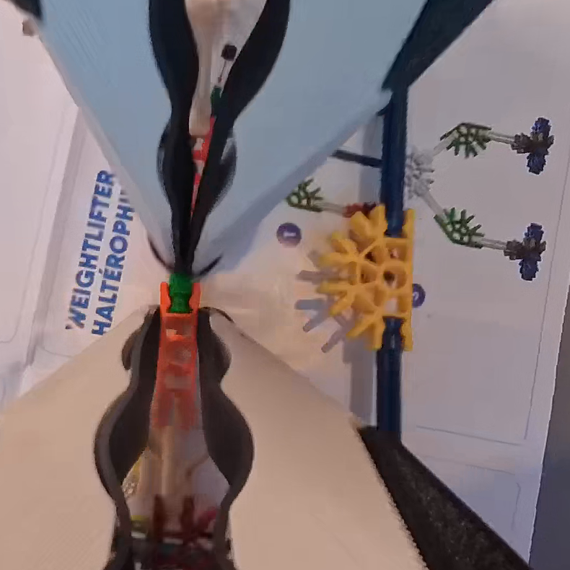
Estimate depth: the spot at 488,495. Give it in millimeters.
Roughly 166 millimeters from the viewpoint.

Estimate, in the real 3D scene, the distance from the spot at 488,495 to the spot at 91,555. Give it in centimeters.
13.0 centimeters

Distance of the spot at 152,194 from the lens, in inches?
Approximately 4.7 inches.

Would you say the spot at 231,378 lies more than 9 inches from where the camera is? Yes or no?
No.

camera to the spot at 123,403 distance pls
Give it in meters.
That's 0.095 meters.

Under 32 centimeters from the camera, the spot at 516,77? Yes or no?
Yes.

